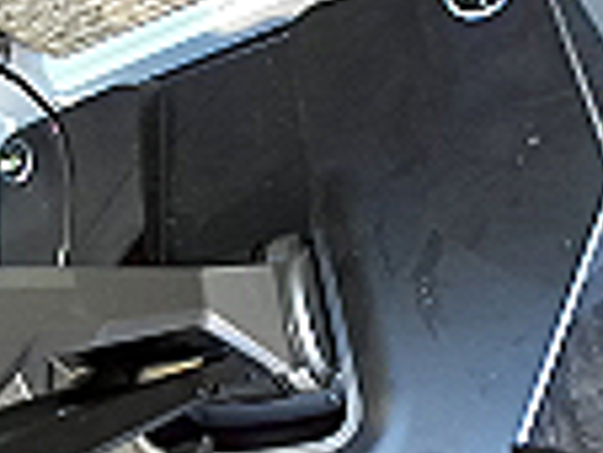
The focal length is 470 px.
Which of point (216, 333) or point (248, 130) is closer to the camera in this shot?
point (216, 333)

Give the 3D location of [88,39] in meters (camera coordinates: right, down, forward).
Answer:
(-0.354, -0.309, 0.762)

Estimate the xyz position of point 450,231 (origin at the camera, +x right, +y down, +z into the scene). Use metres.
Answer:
(0.125, 0.005, 0.398)

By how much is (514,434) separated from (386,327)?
4.77 inches

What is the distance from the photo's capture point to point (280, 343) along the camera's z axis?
1.024 ft

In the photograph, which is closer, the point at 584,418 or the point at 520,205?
the point at 520,205

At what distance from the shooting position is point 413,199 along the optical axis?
41.4cm

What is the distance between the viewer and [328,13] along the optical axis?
48.4cm

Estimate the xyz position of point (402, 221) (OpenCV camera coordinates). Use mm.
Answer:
(88, -4, 412)

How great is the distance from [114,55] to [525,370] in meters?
0.76

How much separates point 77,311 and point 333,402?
303 millimetres

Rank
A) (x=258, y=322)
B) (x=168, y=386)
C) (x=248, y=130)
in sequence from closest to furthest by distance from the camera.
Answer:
(x=168, y=386) < (x=258, y=322) < (x=248, y=130)

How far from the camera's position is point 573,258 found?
367mm

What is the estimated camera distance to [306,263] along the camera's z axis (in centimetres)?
37.1

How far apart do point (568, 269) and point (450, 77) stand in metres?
0.19

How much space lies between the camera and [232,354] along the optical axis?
28.4 cm

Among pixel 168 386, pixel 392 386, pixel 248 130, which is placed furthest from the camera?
pixel 248 130

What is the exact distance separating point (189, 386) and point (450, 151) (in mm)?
294

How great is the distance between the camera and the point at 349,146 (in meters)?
0.44

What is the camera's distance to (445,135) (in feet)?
1.37

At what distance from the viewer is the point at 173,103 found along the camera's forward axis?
576mm

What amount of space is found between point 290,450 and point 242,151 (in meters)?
0.31

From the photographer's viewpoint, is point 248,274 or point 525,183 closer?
point 248,274
